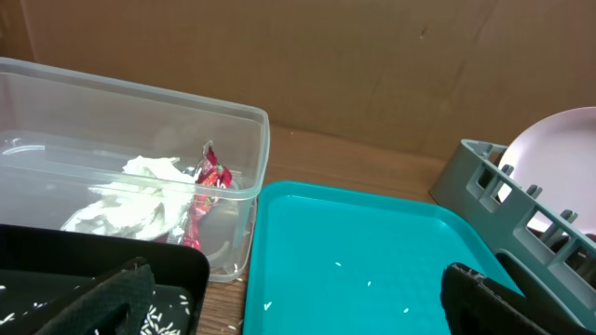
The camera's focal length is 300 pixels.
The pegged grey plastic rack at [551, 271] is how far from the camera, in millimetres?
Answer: ~320 millimetres
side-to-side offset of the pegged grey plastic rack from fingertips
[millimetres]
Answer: 271 millimetres to the right
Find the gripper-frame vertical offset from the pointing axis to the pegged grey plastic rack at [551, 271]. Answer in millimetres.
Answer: 168 millimetres down
